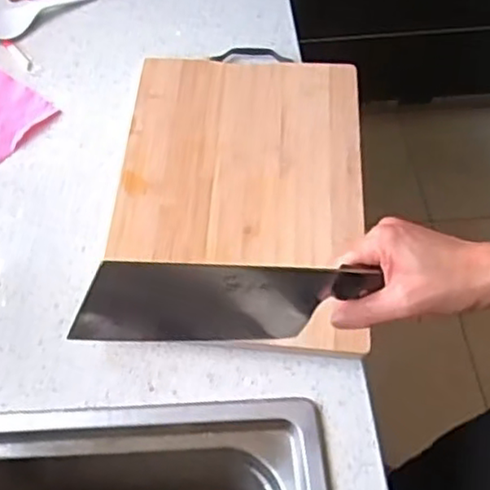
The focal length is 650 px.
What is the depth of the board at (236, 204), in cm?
75.5
